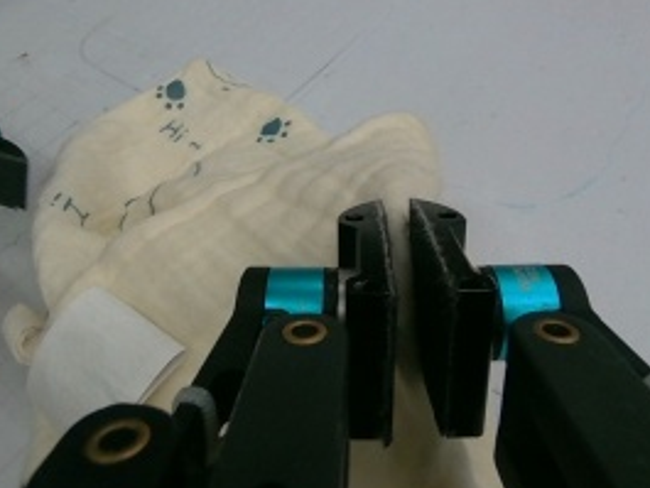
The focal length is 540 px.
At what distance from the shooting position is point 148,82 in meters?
0.272

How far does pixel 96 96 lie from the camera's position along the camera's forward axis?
0.272 m

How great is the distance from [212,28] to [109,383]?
22.0 centimetres

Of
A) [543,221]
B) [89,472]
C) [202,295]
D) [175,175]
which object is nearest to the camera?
[89,472]

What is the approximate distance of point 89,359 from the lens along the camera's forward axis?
0.139m

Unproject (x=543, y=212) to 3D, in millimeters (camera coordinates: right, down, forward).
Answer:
(81, -12, 194)

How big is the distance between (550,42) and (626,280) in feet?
0.429

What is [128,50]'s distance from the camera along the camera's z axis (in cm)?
29.2

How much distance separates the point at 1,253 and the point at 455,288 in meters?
0.205

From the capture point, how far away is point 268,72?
0.866 ft

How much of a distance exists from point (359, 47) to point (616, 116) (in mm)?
124

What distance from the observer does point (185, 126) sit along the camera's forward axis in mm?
243

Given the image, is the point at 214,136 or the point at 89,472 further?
the point at 214,136

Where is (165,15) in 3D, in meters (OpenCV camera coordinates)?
(-0.092, -0.133, 0.308)

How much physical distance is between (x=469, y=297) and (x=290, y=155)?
0.147m

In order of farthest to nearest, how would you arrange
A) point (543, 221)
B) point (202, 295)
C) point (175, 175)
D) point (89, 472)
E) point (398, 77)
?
point (398, 77) → point (175, 175) → point (543, 221) → point (202, 295) → point (89, 472)

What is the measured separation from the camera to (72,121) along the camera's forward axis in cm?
26.2

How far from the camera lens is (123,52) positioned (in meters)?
0.291

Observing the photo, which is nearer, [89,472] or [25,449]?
[89,472]

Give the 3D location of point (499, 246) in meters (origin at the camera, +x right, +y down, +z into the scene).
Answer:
(0.062, 0.001, 0.188)

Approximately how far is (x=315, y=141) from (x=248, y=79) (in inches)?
2.49

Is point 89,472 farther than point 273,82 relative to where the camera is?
No

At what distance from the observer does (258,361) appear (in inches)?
2.55
